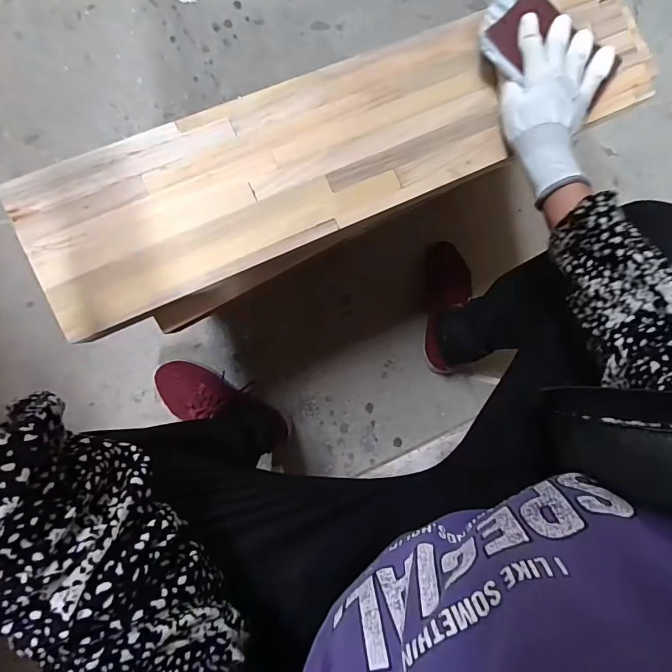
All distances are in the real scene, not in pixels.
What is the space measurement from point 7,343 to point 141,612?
23.79 inches

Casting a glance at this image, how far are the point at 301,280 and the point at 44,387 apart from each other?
42.6 cm

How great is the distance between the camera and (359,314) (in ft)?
2.36

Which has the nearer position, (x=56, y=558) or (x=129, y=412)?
(x=56, y=558)

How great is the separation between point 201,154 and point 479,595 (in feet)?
1.27

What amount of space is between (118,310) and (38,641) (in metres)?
0.23

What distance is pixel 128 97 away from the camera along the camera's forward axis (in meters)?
0.69

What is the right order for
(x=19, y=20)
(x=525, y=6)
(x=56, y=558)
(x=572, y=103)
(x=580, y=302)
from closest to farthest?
(x=56, y=558), (x=580, y=302), (x=572, y=103), (x=525, y=6), (x=19, y=20)

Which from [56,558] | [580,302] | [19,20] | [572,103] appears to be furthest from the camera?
[19,20]

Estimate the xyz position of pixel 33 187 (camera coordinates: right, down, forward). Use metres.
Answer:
(-0.255, -0.128, 0.362)

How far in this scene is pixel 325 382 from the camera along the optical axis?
0.72 m

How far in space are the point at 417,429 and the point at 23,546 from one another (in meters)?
0.58

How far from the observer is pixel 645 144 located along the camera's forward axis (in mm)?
747

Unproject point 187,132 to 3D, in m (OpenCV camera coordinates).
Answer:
(-0.133, -0.186, 0.372)

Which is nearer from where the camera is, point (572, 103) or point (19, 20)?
point (572, 103)

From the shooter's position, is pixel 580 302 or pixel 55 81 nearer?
pixel 580 302

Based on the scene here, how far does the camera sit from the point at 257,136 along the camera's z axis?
0.37 m

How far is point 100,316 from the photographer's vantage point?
0.37 m

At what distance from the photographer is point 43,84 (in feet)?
2.22

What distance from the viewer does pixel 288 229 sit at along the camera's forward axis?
1.252 ft

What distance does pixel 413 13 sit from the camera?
2.336 ft

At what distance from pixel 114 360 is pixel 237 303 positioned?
21.5cm

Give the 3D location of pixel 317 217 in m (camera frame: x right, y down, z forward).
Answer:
(-0.016, -0.113, 0.382)
